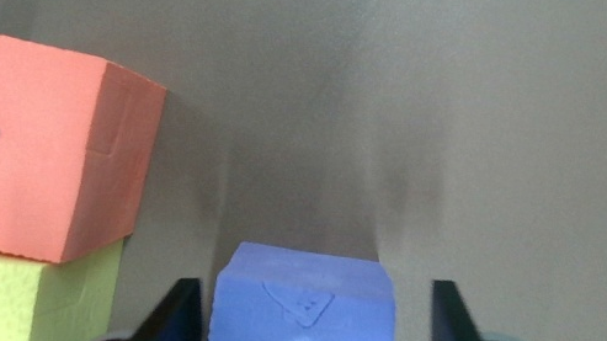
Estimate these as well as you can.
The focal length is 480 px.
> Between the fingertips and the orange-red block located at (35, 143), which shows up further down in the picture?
the fingertips
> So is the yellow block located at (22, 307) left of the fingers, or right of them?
left
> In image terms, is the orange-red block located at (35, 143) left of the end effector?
yes
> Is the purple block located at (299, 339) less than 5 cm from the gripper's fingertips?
yes
